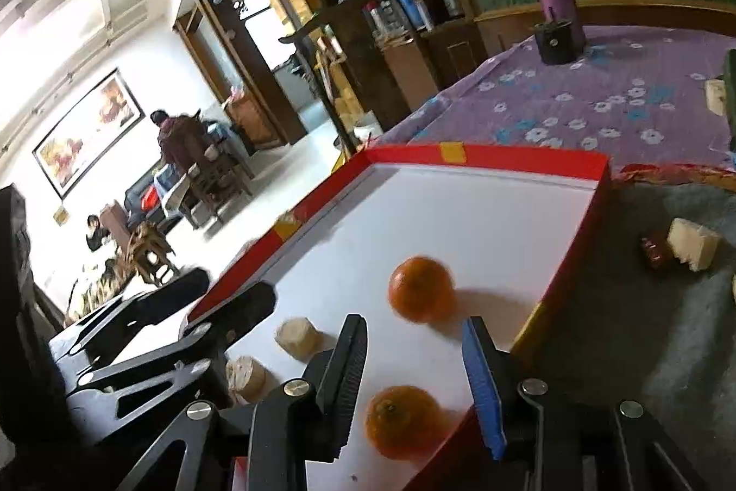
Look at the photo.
the orange seen at (421, 282), width Answer: 0.033 m
Which one's nearer, the orange seen at (421, 282) or the purple flowered cloth seen at (632, 100)? Answer: the orange
Estimate the real-world distance between the orange seen at (421, 282) and the purple flowered cloth seen at (632, 100). Answer: 0.307 m
